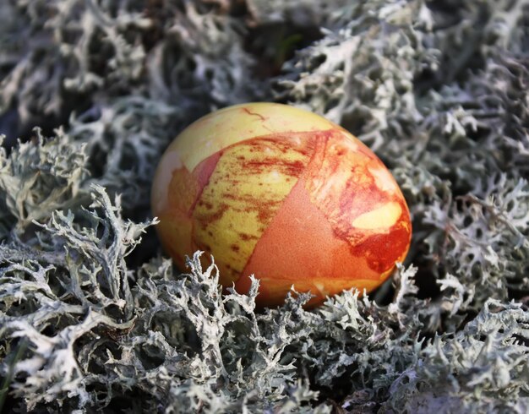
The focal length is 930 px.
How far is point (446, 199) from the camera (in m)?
0.22
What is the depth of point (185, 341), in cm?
19.6
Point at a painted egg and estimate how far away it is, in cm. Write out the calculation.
Pixel: (280, 202)
Edge pixels: (159, 166), (410, 237)
Size in pixels = √((410 - 159)² + (237 - 166)²) = 261 px
Physical size ≈ 5.5 cm
Distance = focal length · physical size / size in pixels = 930 · 5.5 / 261 = 19.6 cm
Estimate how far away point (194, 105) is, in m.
0.25
